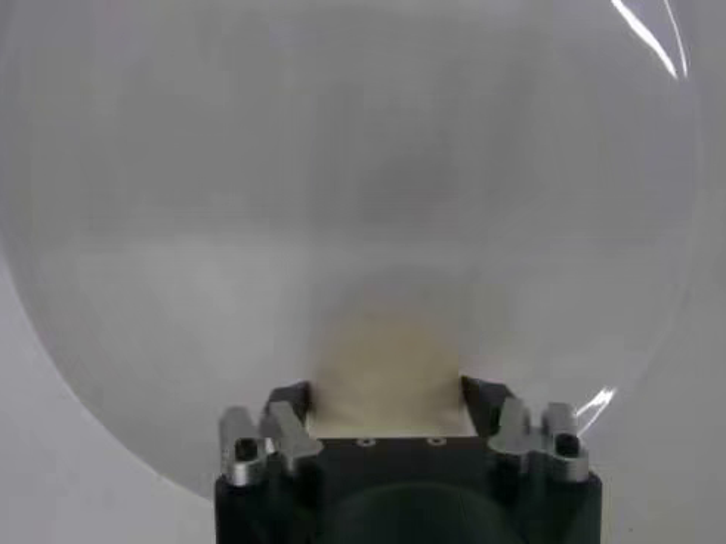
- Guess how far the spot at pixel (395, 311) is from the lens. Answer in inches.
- That's 9.1 in.
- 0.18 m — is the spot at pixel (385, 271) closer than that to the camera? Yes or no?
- No
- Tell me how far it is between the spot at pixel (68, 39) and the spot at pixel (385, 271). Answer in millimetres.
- Looks like 156 mm.
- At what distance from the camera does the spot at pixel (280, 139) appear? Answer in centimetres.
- It's 21.3 cm away.
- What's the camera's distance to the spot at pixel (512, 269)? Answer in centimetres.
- Looks like 23.8 cm.
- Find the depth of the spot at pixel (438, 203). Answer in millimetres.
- It's 228 mm away.
